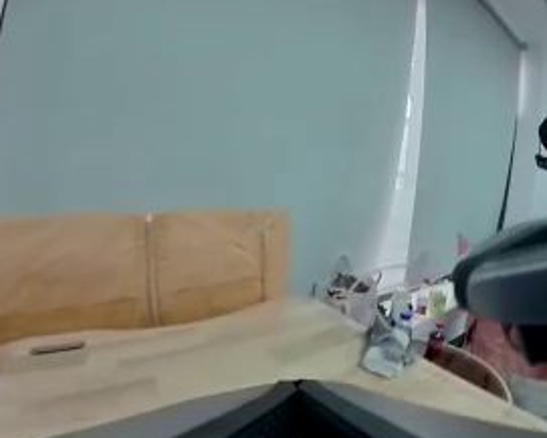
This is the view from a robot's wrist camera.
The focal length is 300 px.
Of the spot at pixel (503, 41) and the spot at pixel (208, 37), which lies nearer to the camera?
The spot at pixel (208, 37)
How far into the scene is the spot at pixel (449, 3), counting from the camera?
1.61 meters
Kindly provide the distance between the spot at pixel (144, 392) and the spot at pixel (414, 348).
1.06 meters
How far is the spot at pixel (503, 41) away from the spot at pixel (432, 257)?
2.19 meters
